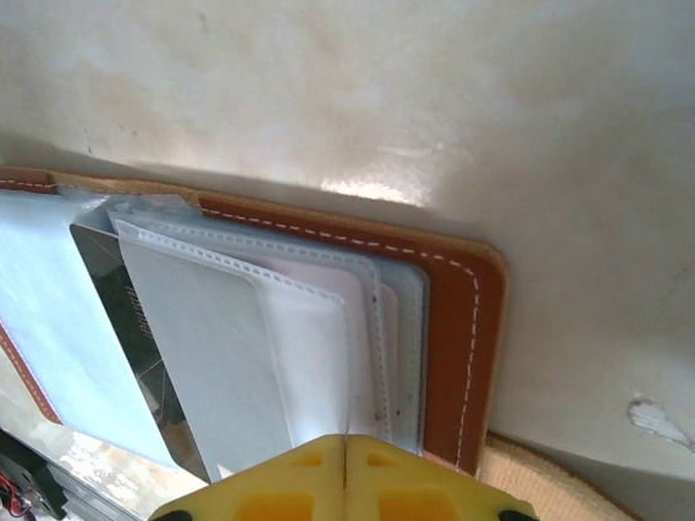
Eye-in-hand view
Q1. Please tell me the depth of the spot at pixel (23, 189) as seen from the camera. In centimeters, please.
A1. 11.0

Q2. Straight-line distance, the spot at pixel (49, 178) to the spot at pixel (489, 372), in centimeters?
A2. 10.3

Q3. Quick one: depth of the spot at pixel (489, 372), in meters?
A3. 0.078

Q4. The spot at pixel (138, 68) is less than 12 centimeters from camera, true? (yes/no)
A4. Yes.

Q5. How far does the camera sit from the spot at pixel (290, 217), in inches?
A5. 3.2

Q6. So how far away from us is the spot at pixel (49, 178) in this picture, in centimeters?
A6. 10.9

